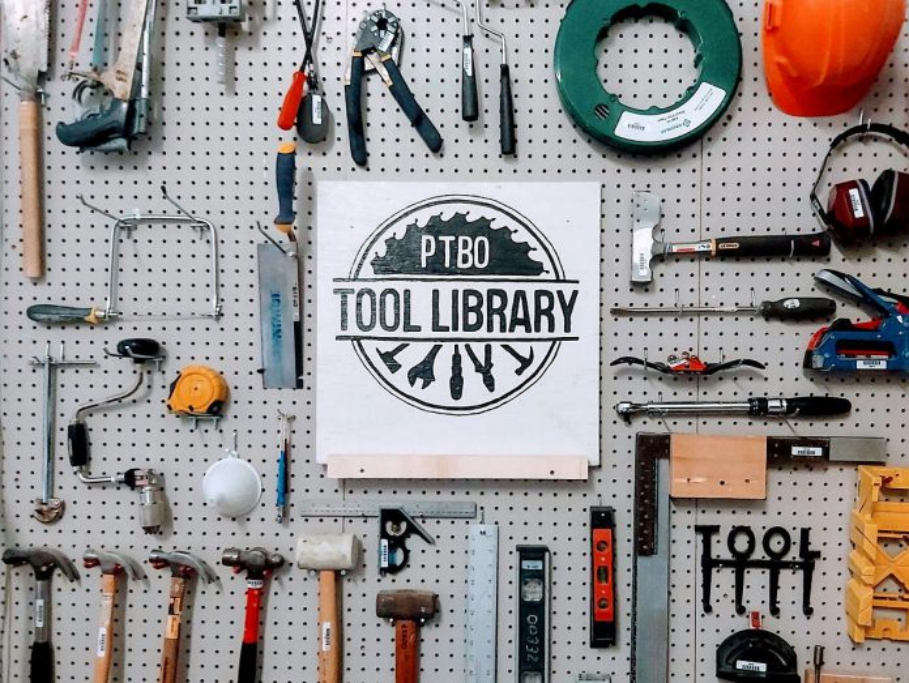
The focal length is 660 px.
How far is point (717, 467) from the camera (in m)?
1.301
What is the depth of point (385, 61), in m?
1.306
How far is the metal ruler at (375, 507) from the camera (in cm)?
135.4
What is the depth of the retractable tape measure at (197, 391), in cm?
131.4
